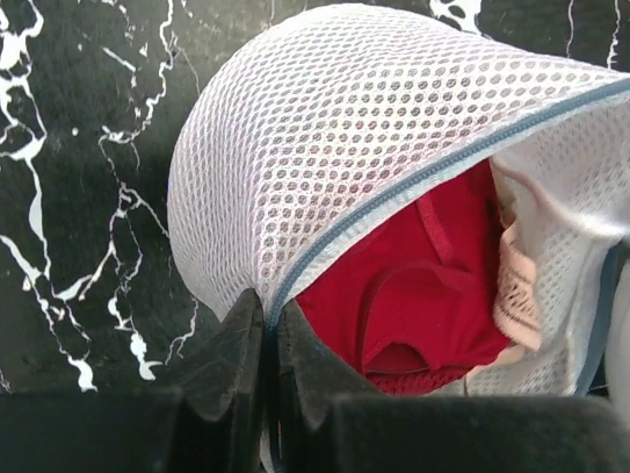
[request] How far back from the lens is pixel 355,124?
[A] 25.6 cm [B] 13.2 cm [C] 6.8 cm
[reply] [B] 13.2 cm
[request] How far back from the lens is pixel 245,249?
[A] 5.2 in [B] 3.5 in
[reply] [A] 5.2 in
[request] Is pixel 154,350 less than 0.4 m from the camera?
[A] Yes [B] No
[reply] [A] Yes
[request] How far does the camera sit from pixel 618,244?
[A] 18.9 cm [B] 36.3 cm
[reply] [A] 18.9 cm
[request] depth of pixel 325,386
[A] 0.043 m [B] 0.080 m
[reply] [B] 0.080 m
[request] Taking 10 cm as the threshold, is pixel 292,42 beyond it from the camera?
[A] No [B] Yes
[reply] [B] Yes
